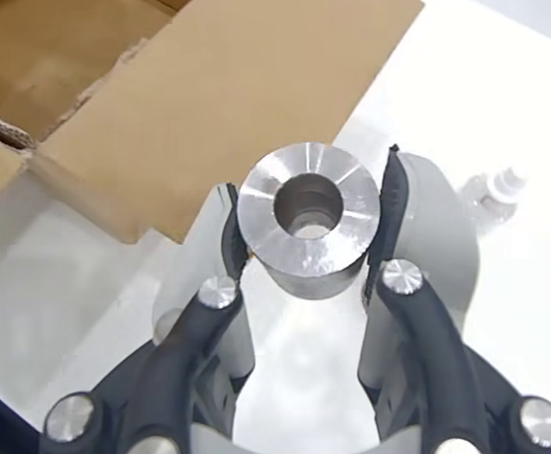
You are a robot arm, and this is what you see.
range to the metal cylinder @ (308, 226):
12.2 cm
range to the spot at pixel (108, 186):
20.9 cm
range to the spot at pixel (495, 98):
40.4 cm
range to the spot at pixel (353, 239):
10.4 cm
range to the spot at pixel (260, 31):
23.9 cm
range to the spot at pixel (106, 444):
7.7 cm
